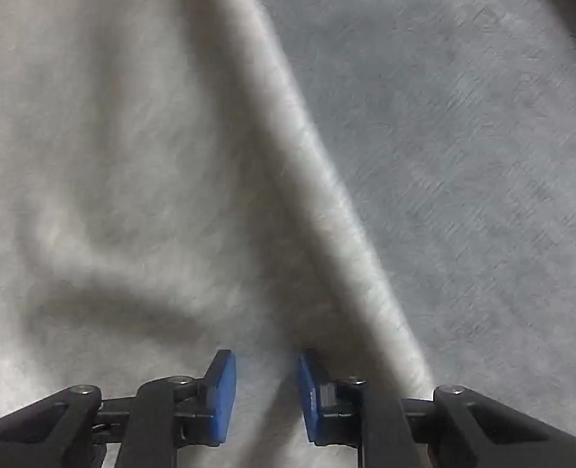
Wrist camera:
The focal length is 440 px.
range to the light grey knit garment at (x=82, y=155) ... 12.4 centimetres.
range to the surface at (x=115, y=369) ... 12.7 centimetres.
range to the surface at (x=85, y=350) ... 12.7 centimetres.
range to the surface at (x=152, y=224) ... 12.4 centimetres.
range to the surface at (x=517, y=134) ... 13.7 centimetres.
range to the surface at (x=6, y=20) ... 12.3 centimetres.
